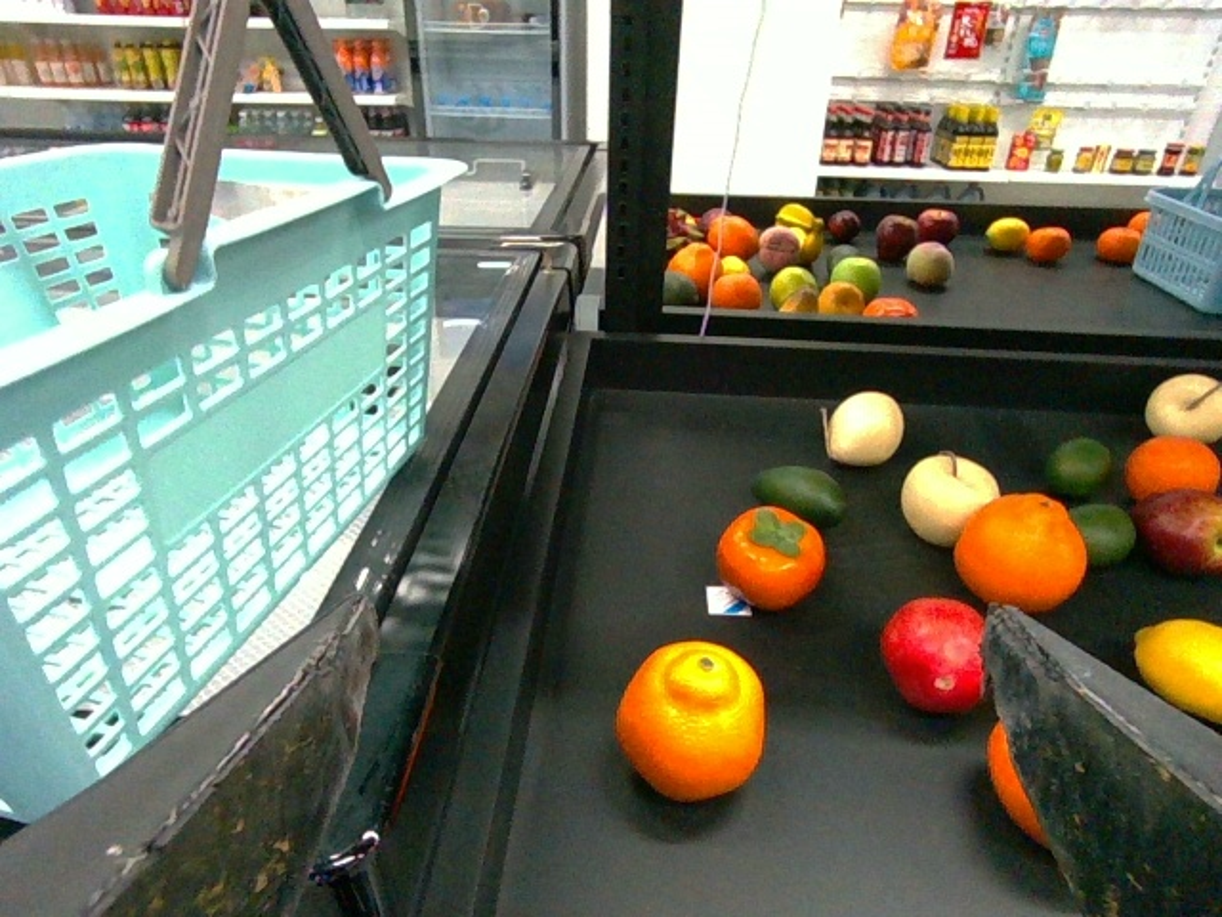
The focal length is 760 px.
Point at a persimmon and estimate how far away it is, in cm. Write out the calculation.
Location: (774, 554)
Edge pixels: (731, 524), (812, 590)
Apparent size = sqrt((812 - 731)^2 + (590 - 524)^2) = 104 px
Real size: about 8.3 cm
Distance = focal length * real size / apparent size = 760 * 8.3 / 104 = 60.7 cm
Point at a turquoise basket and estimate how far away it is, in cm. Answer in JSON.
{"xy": [193, 440], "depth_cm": 28.8}
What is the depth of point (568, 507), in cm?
73.0
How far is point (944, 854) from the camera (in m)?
0.448
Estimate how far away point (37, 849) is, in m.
0.060
